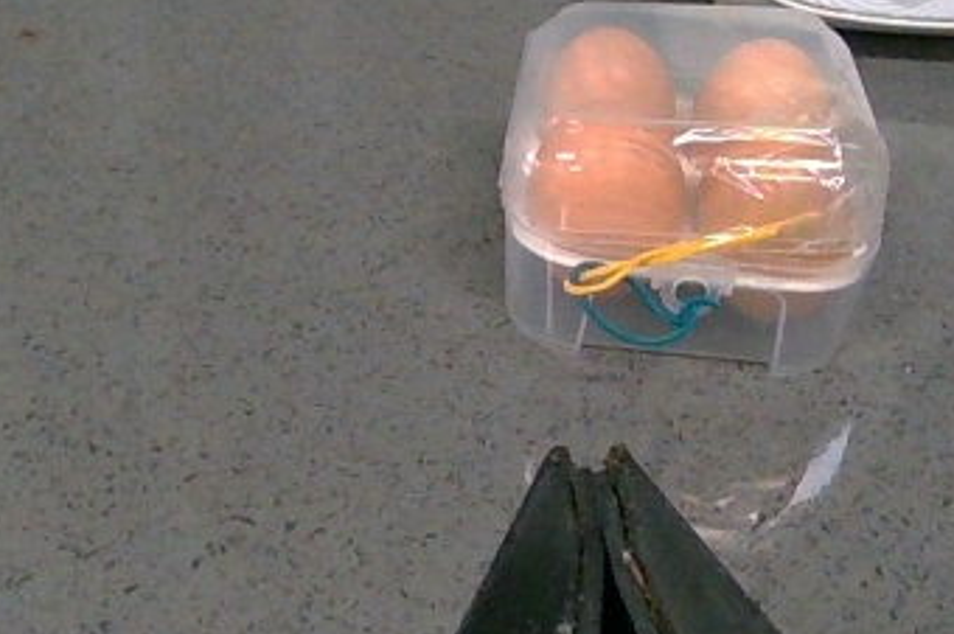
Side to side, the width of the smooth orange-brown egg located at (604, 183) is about 1.6 inches.
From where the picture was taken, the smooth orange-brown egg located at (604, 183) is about 11.2 inches away.
